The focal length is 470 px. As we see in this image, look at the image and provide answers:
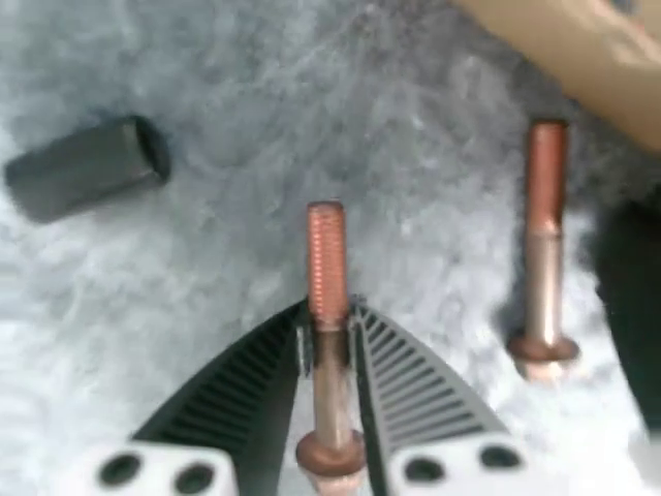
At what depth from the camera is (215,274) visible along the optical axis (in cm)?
12.7

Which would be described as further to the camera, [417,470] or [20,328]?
[20,328]

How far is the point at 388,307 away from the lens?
135mm

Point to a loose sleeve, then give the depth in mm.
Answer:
(88, 168), 108 mm

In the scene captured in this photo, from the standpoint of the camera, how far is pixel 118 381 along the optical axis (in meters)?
0.138

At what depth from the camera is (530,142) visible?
0.389ft

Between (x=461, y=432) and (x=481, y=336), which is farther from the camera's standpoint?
(x=481, y=336)

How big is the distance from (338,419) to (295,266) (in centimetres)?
4.3

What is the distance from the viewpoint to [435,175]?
0.122 metres

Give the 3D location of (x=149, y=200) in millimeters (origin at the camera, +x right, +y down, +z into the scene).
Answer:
(-46, -12, 118)

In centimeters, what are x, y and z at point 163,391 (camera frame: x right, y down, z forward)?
(-5.0, 4.3, 14.0)

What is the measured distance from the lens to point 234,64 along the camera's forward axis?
108mm

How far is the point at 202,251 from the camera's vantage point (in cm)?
12.5

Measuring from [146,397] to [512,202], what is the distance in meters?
0.120

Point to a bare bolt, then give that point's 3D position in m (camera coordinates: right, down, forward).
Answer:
(327, 243), at (0.000, -0.001, 0.116)

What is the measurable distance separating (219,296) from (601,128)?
0.110 meters

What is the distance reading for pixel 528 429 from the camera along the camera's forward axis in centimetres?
15.6

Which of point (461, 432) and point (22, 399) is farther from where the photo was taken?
point (22, 399)

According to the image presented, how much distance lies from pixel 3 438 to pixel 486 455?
14.5 centimetres
